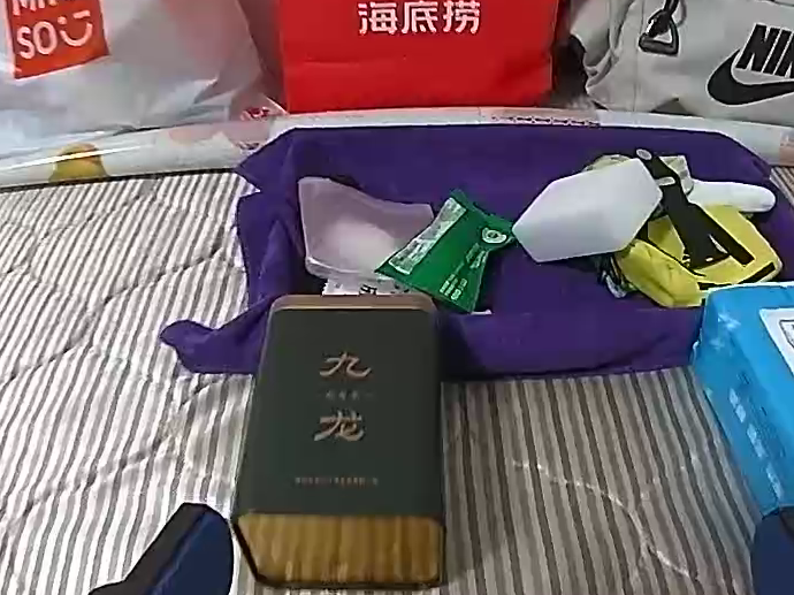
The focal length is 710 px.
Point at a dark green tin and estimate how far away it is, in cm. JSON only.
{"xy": [344, 442], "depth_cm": 26.2}
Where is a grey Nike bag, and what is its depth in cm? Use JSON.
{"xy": [747, 39], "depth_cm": 53.2}
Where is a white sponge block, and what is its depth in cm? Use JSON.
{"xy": [592, 212], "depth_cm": 38.1}
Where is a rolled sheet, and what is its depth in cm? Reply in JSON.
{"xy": [403, 121], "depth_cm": 50.4}
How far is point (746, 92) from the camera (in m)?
0.552
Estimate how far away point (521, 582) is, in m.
0.290
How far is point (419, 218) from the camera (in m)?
0.448
